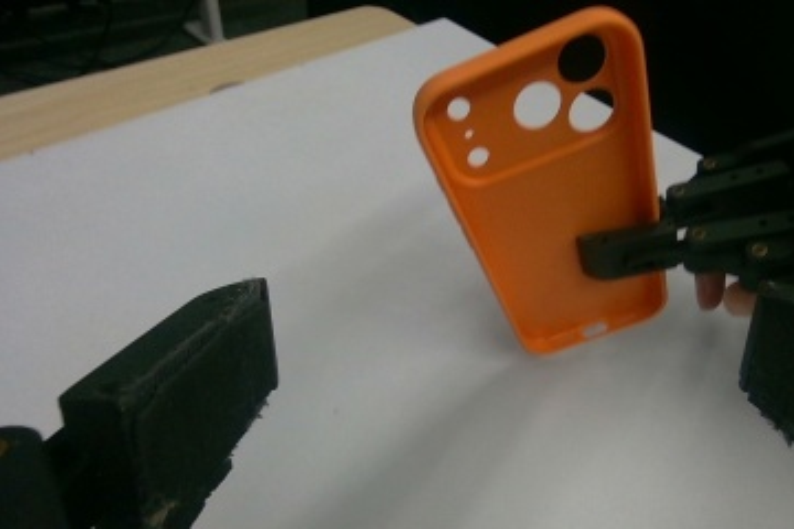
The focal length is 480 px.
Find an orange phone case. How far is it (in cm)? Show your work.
Pixel: (541, 153)
Opposite edges: (463, 229), (651, 147)
Apparent size = √((651 - 463)² + (229 - 147)²) = 205 px
Physical size ≈ 7.7 cm
Depth = focal length · physical size / apparent size = 480 · 7.7 / 205 = 18.0 cm
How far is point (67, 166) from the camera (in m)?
0.276
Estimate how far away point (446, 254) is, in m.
0.295
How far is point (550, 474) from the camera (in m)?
0.221
